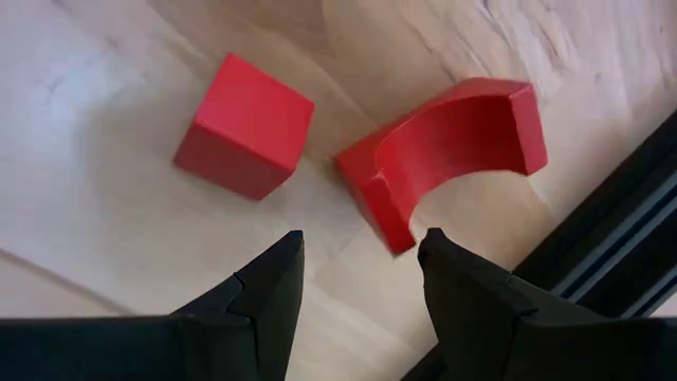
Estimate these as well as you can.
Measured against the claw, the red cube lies left.
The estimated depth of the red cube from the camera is 10 cm.
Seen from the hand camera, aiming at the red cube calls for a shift up.
